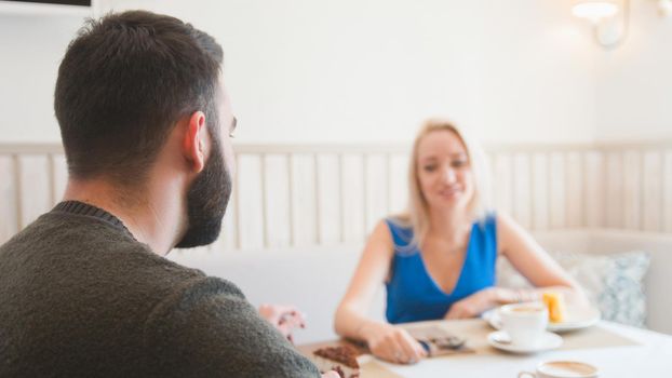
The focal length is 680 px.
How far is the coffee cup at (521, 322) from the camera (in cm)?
137.1
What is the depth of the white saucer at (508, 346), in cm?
140.7
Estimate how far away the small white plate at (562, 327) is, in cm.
158.7
